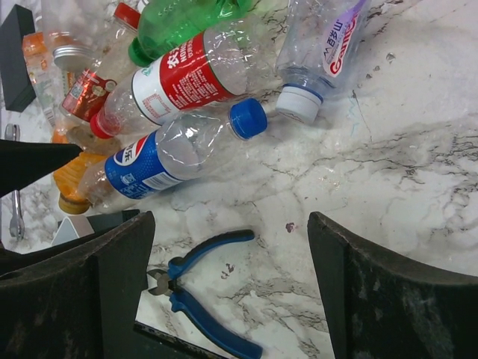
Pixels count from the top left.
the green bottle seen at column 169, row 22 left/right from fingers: Left by 2 in.
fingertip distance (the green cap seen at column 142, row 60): 10 in.
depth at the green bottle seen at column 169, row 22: 10 in.
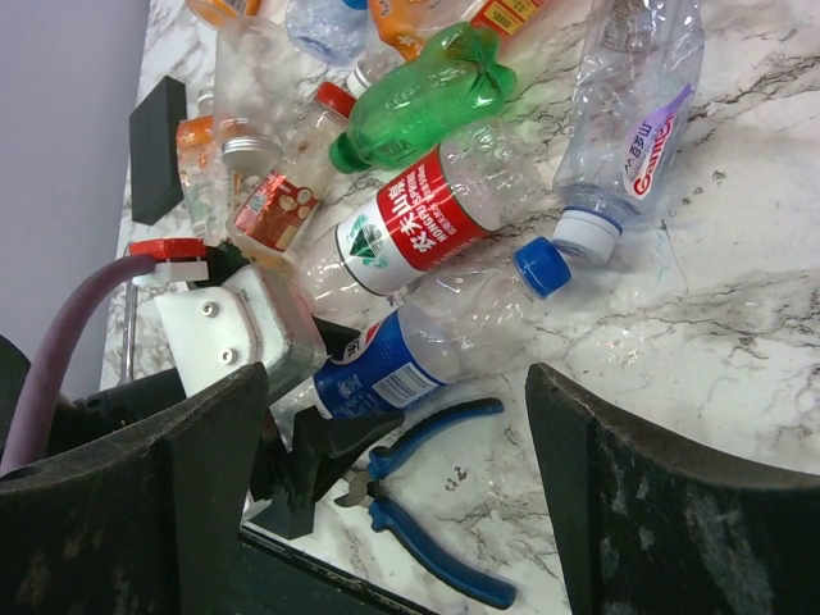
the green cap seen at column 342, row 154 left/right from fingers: Left by 2 in.
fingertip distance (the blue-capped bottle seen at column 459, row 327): 8 in.
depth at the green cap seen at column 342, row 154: 16 in.
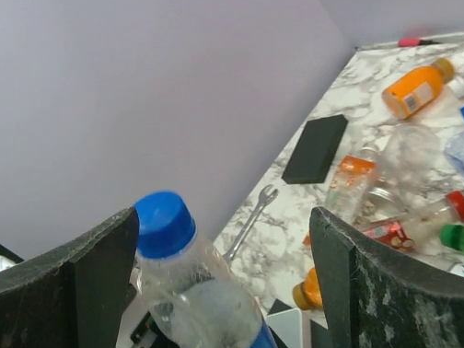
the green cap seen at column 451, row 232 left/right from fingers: Right by 11 in.
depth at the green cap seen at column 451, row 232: 17 in.
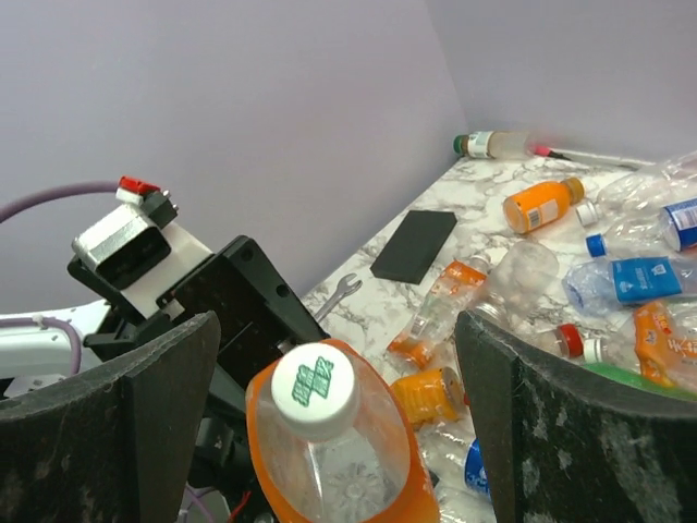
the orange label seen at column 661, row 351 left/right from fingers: Right by 13 in.
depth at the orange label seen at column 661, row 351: 17 in.
